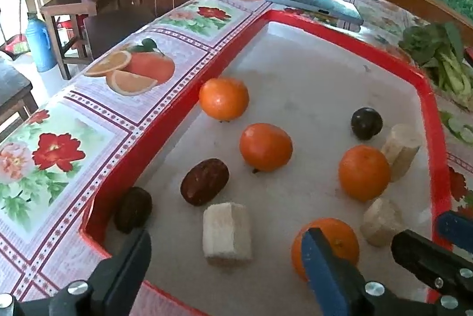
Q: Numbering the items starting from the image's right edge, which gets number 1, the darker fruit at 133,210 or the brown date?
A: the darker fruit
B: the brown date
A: B: the brown date
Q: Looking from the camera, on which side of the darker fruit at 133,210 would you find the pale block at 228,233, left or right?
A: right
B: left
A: A: right
